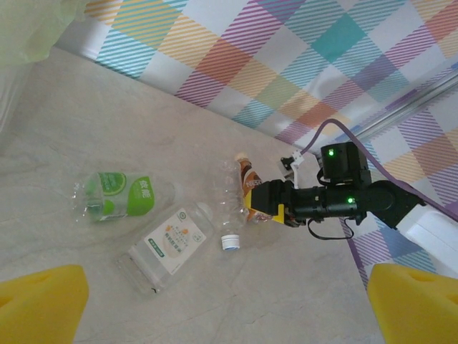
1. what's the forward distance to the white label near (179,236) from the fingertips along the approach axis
9.9 inches.
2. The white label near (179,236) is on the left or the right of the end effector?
Left.
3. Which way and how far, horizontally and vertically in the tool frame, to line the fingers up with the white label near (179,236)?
Left 2.6 inches, then down 7.2 inches.
